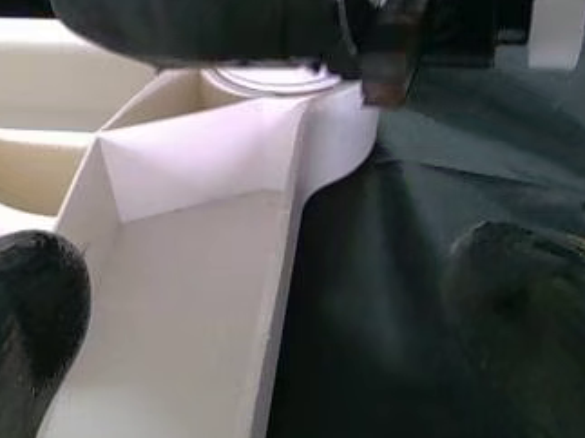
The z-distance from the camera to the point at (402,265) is 21 cm.
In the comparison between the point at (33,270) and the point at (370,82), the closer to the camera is the point at (33,270).
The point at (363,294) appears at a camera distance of 20 cm.
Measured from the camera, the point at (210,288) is 18 cm away.
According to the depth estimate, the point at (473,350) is 10 cm from the camera.
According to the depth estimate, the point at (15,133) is 19 cm from the camera.
